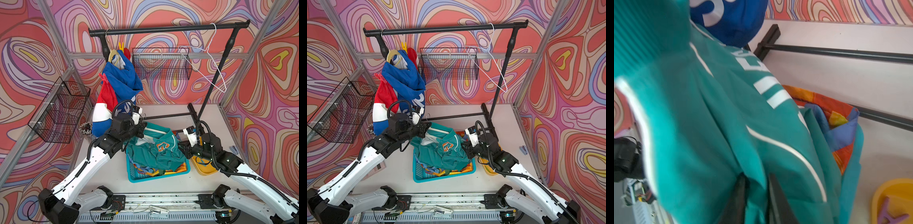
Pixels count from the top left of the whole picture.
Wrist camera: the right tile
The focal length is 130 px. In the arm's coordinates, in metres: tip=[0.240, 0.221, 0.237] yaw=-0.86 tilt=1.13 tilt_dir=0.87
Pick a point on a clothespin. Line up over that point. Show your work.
Clothespin: pixel (884, 209)
Spot straight below the gripper: (756, 181)
Offset right in the picture ≈ 0.145 m
Offset up in the picture ≈ -0.011 m
Picture right, in the arm's axes = (cos(yaw), sin(yaw)) = (cos(-0.86), sin(-0.86)) = (0.652, -0.758)
Picture up, in the arm's axes = (-sin(yaw), cos(yaw)) = (0.758, 0.652)
Move = offset right · picture right + offset up · picture up = 0.145 · (0.652, -0.758) + (-0.011) · (0.758, 0.652) = (0.086, -0.117) m
Goal = tip + move = (0.240, 0.221) + (0.086, -0.117) = (0.326, 0.104) m
Distance to move = √(0.086² + (-0.117)²) = 0.145 m
Lined up before moving (within 0.02 m)? 0.145 ≥ 0.02, so no
